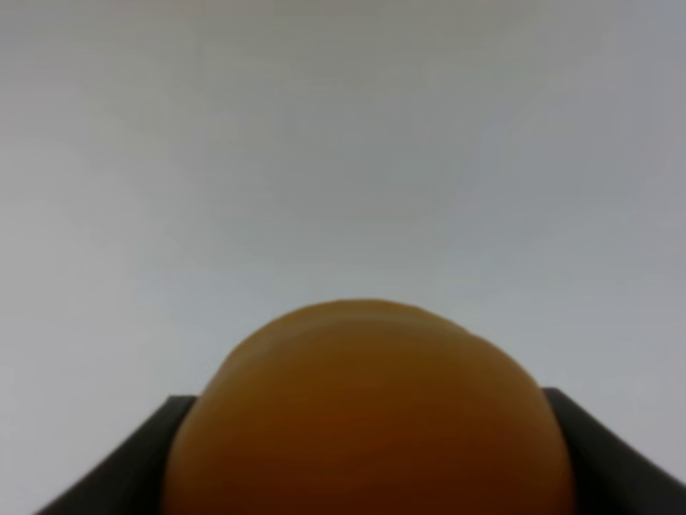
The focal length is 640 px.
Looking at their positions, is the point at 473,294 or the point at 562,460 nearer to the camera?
the point at 562,460

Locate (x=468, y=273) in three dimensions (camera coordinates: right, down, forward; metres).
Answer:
(0.050, 0.004, 0.251)

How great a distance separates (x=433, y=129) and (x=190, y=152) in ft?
0.294

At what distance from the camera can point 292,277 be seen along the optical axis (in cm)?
24.8

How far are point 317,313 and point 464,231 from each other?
65 millimetres

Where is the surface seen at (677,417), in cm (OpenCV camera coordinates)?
(13.9, 6.4, 26.8)

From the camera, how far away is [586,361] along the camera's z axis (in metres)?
0.261

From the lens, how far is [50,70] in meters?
0.228

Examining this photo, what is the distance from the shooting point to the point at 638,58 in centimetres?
23.7

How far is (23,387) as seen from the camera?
252mm

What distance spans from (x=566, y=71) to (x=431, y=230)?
0.245 feet

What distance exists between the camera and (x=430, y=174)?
242mm

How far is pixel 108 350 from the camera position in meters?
0.251

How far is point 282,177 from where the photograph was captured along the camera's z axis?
0.787 feet

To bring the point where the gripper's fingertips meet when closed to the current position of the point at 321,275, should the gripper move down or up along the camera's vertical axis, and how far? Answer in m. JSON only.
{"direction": "up", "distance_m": 0.026}

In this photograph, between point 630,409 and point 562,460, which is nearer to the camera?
point 562,460

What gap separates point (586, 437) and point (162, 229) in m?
0.180

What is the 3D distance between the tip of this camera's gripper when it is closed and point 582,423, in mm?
38

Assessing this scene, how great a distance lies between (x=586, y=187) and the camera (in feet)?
0.808

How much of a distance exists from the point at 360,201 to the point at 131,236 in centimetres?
8.7

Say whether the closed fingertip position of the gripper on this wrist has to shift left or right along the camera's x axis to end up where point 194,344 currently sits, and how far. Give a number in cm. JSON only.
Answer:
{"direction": "left", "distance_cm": 6.2}

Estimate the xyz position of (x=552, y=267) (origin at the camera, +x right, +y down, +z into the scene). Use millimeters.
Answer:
(82, 2, 252)

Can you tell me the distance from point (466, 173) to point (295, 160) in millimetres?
64

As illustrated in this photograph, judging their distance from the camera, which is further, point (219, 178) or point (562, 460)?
point (219, 178)

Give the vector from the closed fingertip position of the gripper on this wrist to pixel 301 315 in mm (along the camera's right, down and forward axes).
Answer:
(-20, -10, 129)
